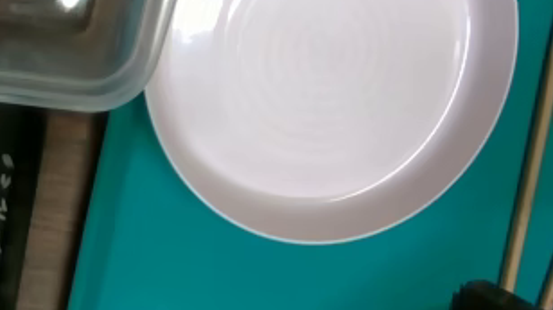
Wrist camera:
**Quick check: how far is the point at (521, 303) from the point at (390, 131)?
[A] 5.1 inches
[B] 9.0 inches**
B

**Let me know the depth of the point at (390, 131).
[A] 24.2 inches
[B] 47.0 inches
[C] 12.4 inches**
C

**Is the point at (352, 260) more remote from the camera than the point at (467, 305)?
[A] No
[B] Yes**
B

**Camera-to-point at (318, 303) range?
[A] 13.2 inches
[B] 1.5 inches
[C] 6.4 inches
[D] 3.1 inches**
A

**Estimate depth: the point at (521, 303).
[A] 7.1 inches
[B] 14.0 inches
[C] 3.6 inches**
C

